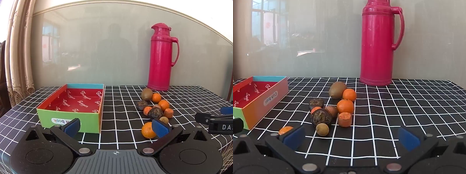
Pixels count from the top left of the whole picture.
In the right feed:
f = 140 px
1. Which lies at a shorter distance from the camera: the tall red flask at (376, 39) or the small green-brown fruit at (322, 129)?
The small green-brown fruit
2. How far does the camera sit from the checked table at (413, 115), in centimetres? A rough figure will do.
Approximately 34 centimetres
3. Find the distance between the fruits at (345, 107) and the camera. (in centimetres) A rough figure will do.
Approximately 32 centimetres
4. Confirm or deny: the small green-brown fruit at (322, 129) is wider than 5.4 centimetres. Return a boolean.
False
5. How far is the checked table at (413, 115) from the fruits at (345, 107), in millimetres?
Approximately 172 millimetres
